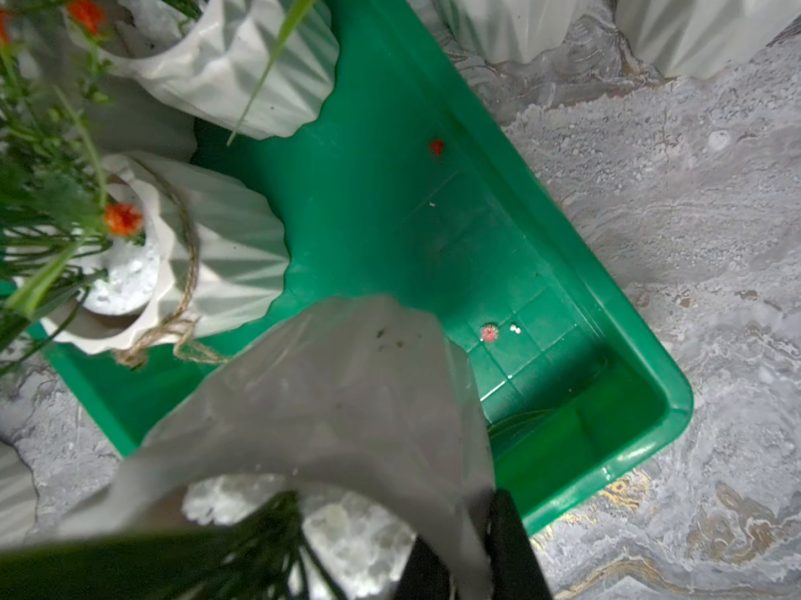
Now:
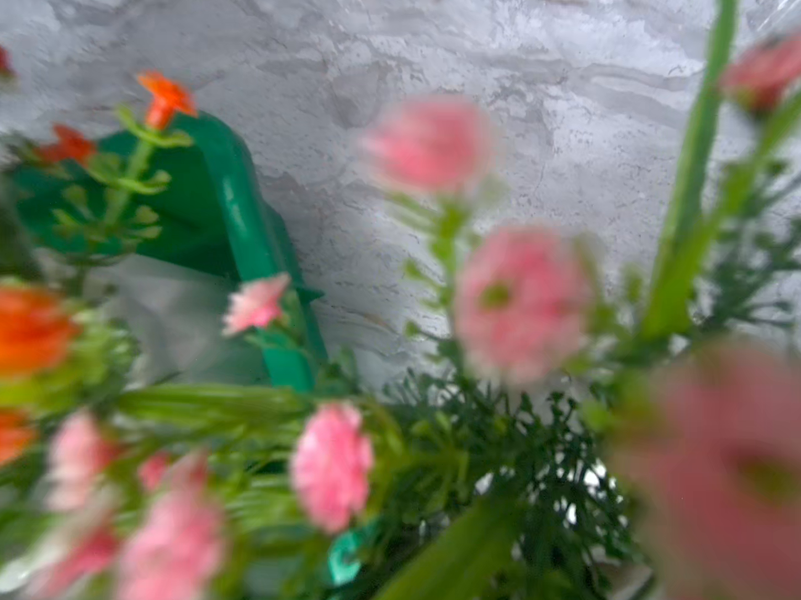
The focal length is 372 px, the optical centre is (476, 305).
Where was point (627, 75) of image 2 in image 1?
out of view
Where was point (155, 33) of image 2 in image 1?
out of view
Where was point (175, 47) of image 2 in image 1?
out of view
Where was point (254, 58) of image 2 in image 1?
out of view
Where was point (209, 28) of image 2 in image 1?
out of view
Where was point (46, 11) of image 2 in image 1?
out of view
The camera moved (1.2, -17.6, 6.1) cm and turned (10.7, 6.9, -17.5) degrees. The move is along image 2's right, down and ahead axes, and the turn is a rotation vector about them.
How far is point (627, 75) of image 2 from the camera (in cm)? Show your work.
In image 1: out of view, so can't triangulate
Depth by eye ≈ 19.4 cm
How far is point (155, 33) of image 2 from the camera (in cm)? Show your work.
In image 1: out of view, so can't triangulate
Depth by eye ≈ 18.8 cm
